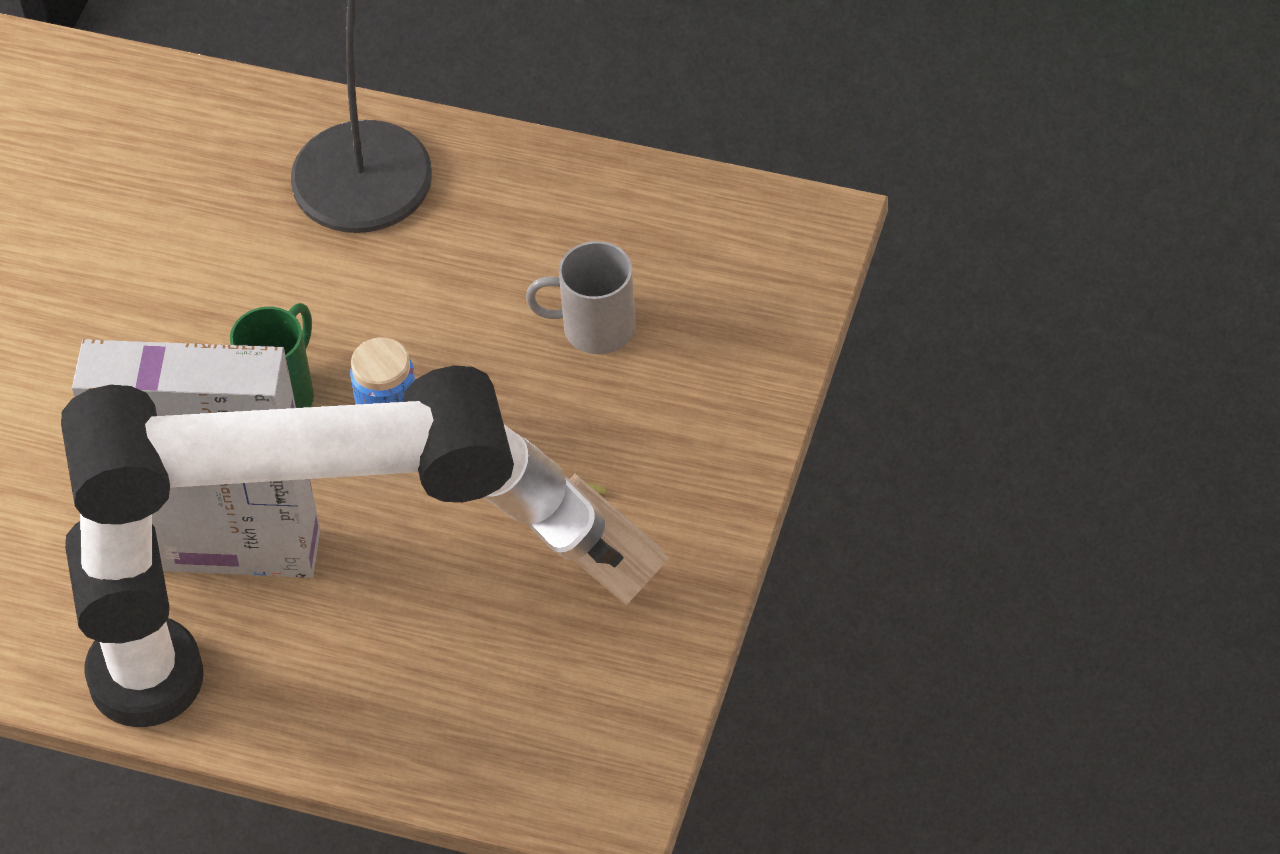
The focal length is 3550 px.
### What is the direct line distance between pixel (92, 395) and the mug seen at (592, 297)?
64 cm.

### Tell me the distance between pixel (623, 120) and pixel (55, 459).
154 cm.

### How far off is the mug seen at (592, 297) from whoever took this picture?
366 cm.

